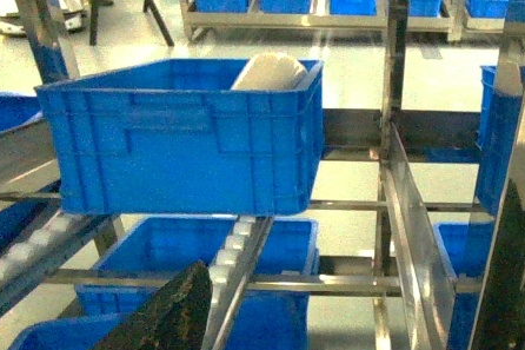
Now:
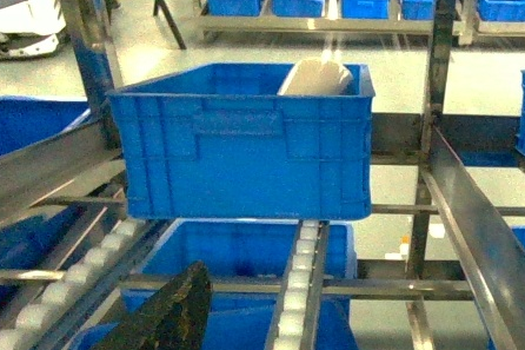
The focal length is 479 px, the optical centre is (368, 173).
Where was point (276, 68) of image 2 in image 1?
[233, 64]
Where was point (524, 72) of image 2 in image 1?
[483, 68]
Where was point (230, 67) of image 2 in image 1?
[186, 63]
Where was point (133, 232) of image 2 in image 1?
[66, 228]
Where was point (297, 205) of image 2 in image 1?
[229, 201]
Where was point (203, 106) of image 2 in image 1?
[131, 101]
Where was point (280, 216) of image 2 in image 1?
[212, 211]
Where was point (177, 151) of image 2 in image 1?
[108, 146]
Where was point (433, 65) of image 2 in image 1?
[390, 60]
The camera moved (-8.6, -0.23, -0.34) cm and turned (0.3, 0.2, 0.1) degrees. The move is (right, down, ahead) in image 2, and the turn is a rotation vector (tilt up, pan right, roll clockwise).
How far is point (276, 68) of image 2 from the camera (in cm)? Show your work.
In image 1: (233, 64)
Lens distortion: small
With the camera's turn undone = (233, 64) rotated by (-0.3, -0.2, -0.1) degrees = (231, 67)
Disparity in x = 231 - 276 = -45 px
Pixels from centre = 231 - 368 = -137 px
Depth = (focal length * move right - pixels from centre * move ahead) / disparity = (479 * (-8.6) - (-137) * (-0.34)) / (-45) = (-4119.4 - 46.58) / (-45) = -4165.98 / (-45) = 92.6 cm
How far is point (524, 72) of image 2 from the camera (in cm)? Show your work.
In image 1: (483, 68)
Lens distortion: small
With the camera's turn undone = (483, 68) rotated by (-0.3, -0.2, -0.1) degrees = (481, 71)
Disparity in x = 481 - 524 = -43 px
Pixels from centre = 481 - 368 = 113 px
Depth = (focal length * move right - pixels from centre * move ahead) / disparity = (479 * (-8.6) - 113 * (-0.34)) / (-43) = (-4119.4 - (-38.42)) / (-43) = -4080.98 / (-43) = 94.9 cm
